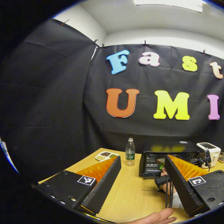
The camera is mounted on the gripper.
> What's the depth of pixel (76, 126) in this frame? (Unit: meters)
0.859 m
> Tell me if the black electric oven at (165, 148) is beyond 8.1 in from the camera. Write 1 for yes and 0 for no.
1
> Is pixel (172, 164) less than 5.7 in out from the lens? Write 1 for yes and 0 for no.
1
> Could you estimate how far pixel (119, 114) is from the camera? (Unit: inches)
34.1 in
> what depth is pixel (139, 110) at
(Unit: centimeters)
81.9 cm
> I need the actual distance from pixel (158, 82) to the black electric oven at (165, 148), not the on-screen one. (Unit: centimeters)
68.9 cm
